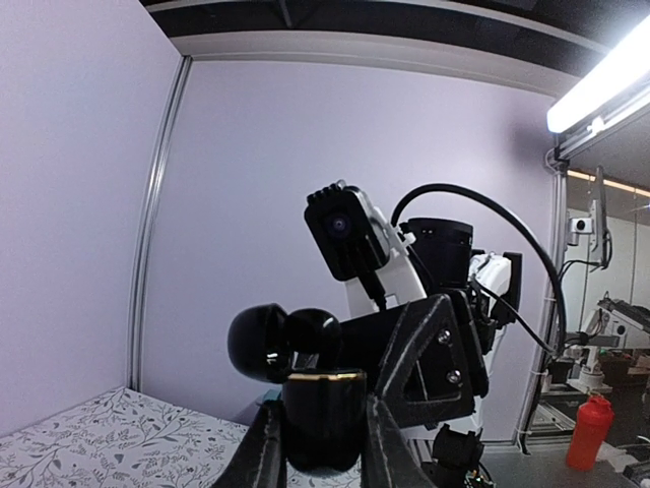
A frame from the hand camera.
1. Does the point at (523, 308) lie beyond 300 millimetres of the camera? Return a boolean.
True
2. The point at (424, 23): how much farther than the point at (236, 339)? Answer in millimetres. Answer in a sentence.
How much farther the point at (424, 23) is than the point at (236, 339) from the camera: 2017 millimetres.
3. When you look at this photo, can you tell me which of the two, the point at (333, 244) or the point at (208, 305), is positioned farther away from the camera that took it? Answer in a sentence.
Ranking the point at (333, 244) and the point at (208, 305) by depth, the farther comes out as the point at (208, 305).
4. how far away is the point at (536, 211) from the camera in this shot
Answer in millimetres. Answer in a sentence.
In this image, the depth of the point at (536, 211) is roughly 732 millimetres.
